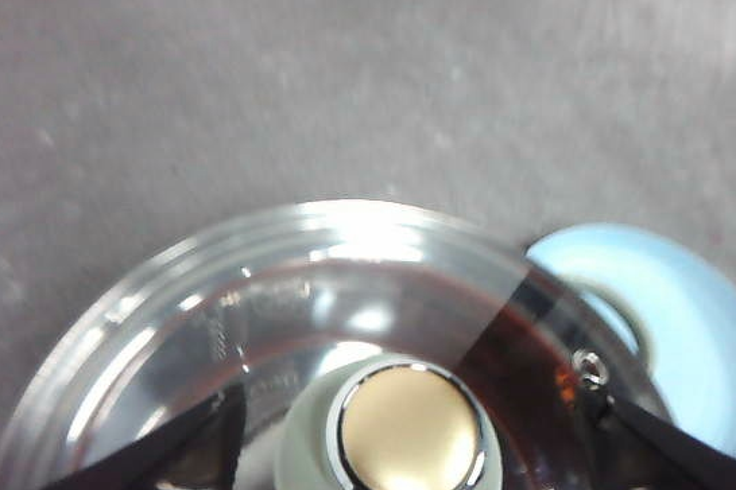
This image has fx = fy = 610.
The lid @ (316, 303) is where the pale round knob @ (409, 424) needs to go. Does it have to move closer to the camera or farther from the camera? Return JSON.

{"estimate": "farther"}

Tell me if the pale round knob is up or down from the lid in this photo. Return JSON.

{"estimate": "down"}

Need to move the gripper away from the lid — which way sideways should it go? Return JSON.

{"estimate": "right"}

